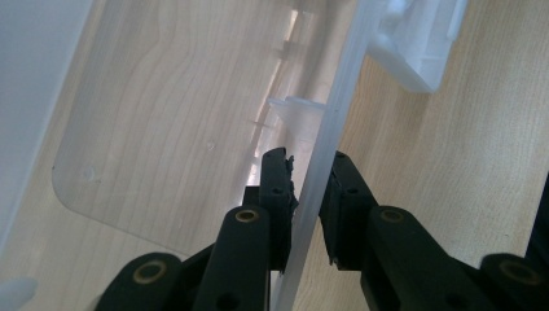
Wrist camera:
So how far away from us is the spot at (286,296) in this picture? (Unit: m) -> The depth is 0.082 metres.
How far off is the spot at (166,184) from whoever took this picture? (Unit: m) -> 0.186 metres or so.
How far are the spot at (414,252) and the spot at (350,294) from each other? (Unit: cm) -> I get 12.4 centimetres.
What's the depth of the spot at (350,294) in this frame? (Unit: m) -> About 0.165 metres from the camera.
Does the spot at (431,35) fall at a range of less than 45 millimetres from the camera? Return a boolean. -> False
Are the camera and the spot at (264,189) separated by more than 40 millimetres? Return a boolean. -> True
